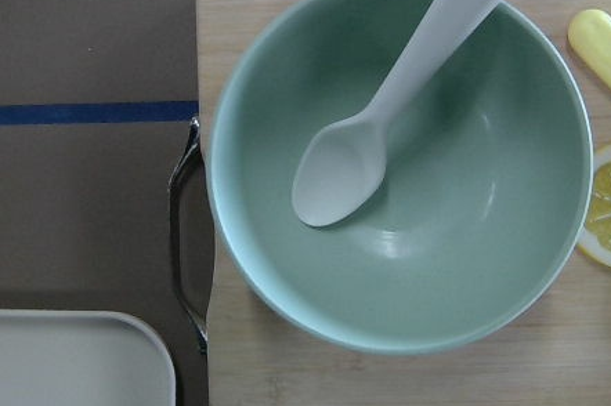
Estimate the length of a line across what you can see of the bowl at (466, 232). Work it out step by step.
True size ≈ 13.5 cm
Edge pixels: (221, 94), (577, 235)
Size in the image = √((577 - 221)² + (235 - 94)²) = 383 px
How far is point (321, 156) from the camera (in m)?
0.27
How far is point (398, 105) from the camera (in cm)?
24.2
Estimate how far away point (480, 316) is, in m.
0.23
